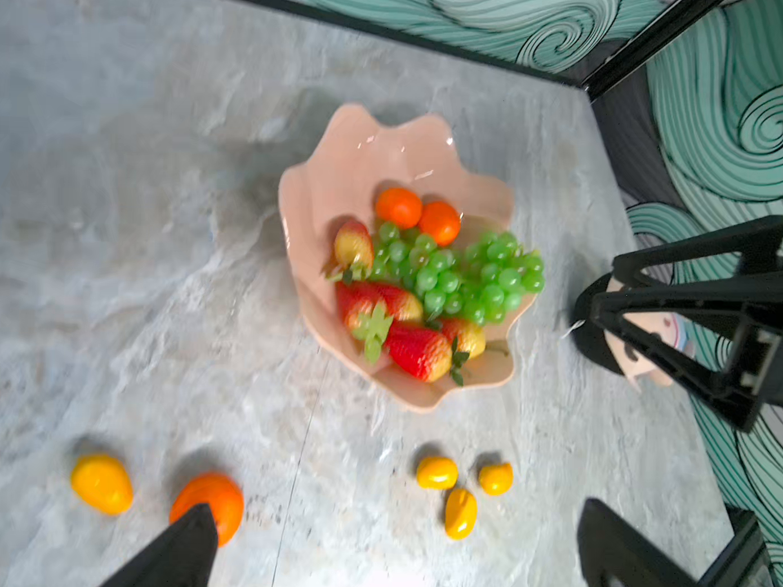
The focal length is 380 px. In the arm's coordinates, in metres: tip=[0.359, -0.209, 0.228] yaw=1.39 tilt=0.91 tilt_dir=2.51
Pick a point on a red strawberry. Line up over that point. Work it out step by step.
Red strawberry: pixel (419, 348)
Going straight down, the gripper lands at: (253, 462)
Gap right in the image ≈ 0.109 m
Gap up in the image ≈ 0.078 m
Image right, in the arm's axes = (cos(yaw), sin(yaw)) = (cos(1.39), sin(1.39)) = (0.180, 0.984)
Image up, in the arm's axes = (-sin(yaw), cos(yaw)) = (-0.984, 0.180)
Move = gap right × image right + gap up × image up = 0.109 × (0.180, 0.984) + 0.078 × (-0.984, 0.180) = (-0.057, 0.121) m
New position = tip + move = (0.359, -0.209) + (-0.057, 0.121) = (0.302, -0.088) m
Distance to move = √((-0.057)² + 0.121²) = 0.134 m
Lined up before moving (within 0.02 m)? 0.134 ≥ 0.02, so no
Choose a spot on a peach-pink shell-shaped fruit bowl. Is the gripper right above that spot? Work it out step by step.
Peach-pink shell-shaped fruit bowl: pixel (367, 158)
Going straight down, the gripper lands at: (253, 462)
Gap right in the image ≈ 0.066 m
Gap up in the image ≈ 0.243 m
Image right, in the arm's axes = (cos(yaw), sin(yaw)) = (cos(1.39), sin(1.39)) = (0.180, 0.984)
Image up, in the arm's axes = (-sin(yaw), cos(yaw)) = (-0.984, 0.180)
Move = gap right × image right + gap up × image up = 0.066 × (0.180, 0.984) + 0.243 × (-0.984, 0.180) = (-0.227, 0.109) m
New position = tip + move = (0.359, -0.209) + (-0.227, 0.109) = (0.132, -0.100) m
Distance to move = √((-0.227)² + 0.109²) = 0.252 m
Lined up (within 0.02 m)? 0.252 ≥ 0.02, so no
